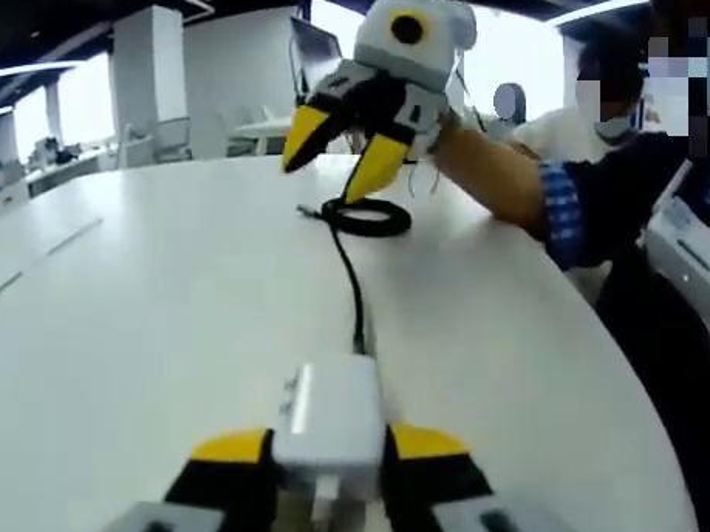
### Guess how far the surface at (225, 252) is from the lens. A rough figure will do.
0.28 m

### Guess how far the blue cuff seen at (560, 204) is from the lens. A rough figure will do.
0.31 m

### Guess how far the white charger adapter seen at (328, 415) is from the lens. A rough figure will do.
0.09 m

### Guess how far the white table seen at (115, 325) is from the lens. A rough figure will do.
0.18 m

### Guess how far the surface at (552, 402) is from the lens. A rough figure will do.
0.14 m

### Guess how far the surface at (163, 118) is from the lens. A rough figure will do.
3.38 m

